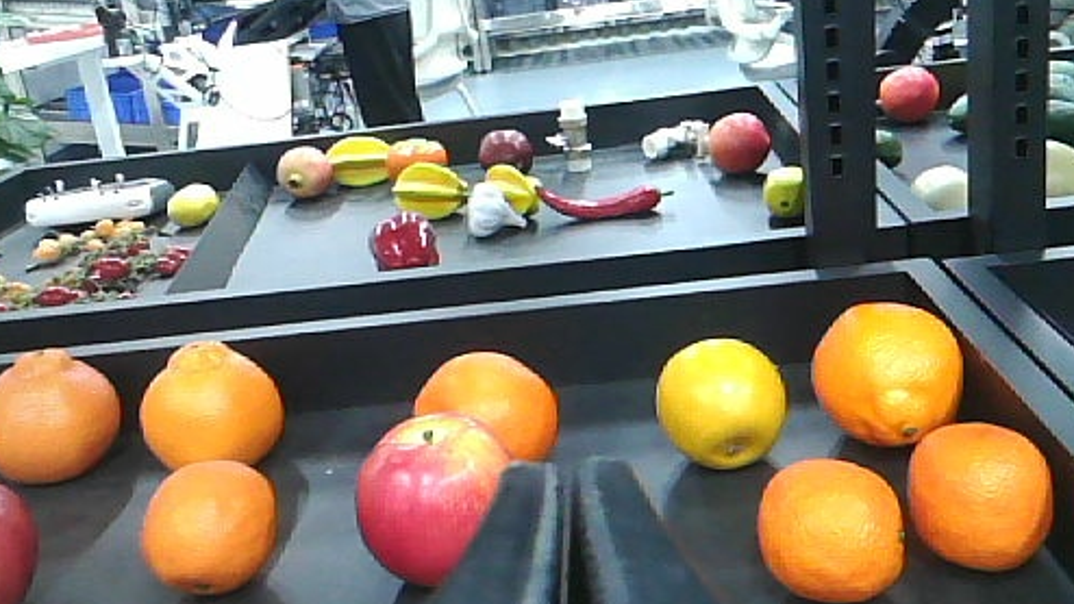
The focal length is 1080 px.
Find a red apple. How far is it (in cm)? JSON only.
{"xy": [435, 494], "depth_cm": 58.4}
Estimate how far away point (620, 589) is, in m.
0.089
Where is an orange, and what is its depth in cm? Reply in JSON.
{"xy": [488, 400], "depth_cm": 68.4}
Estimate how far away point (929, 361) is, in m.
0.669
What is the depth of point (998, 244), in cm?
83.2
